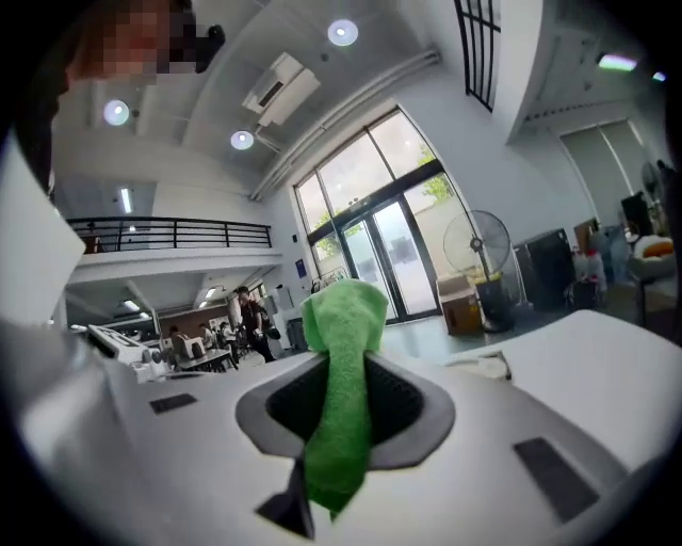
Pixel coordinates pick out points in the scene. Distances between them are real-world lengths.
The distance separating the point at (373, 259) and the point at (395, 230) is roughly 765 mm.
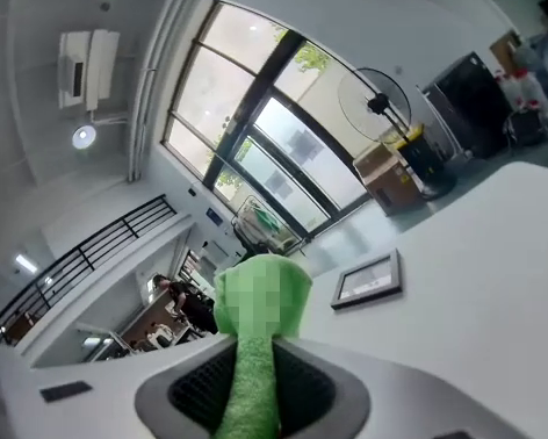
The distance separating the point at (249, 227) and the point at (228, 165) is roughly 1394 mm.
